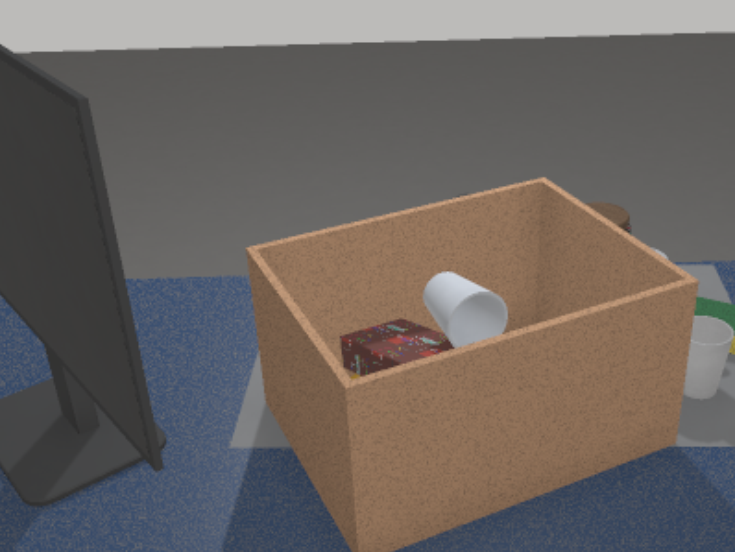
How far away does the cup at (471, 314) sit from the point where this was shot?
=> 42.2 inches
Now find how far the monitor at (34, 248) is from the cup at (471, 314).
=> 18.3 inches
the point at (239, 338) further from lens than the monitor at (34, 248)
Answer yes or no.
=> yes
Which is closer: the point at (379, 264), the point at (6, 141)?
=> the point at (6, 141)
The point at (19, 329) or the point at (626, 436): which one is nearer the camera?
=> the point at (626, 436)
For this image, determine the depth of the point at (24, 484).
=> 43.0 inches
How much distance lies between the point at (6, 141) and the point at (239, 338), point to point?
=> 19.4 inches
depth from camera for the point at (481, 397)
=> 36.8 inches
